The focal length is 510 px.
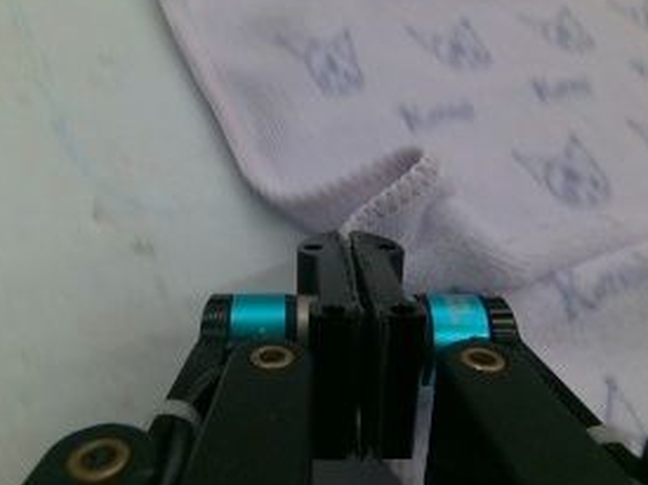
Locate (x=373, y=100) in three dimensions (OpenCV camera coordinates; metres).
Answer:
(0.015, -0.045, 0.163)

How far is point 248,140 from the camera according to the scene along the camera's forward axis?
14.2 centimetres

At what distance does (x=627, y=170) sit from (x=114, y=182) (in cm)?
15.7

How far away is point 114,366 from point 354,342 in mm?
52

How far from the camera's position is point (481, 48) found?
19.3cm

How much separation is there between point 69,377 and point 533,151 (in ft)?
0.479

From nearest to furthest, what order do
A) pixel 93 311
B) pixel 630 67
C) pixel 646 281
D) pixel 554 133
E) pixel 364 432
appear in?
pixel 364 432, pixel 93 311, pixel 646 281, pixel 554 133, pixel 630 67

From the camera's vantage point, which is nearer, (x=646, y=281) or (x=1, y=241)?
(x=1, y=241)

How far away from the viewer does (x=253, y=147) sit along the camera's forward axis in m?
0.140

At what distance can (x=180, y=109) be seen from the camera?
0.142 m

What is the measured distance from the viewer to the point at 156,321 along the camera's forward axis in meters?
0.107

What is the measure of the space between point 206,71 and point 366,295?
100 mm

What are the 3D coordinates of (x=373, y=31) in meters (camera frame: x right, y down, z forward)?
(0.017, -0.075, 0.184)

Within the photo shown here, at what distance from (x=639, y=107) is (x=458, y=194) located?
0.350 feet

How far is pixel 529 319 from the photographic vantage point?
0.112 meters

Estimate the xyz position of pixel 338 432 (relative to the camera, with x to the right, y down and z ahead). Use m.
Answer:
(0.002, 0.030, 0.081)

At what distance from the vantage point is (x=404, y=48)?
0.600ft

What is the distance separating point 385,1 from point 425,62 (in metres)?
0.036

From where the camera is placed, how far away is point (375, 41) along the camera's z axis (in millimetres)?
181

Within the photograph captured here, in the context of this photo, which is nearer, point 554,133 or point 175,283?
point 175,283

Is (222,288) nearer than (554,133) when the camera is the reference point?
Yes

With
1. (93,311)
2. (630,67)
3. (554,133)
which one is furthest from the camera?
(630,67)

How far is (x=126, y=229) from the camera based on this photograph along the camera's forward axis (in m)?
0.117
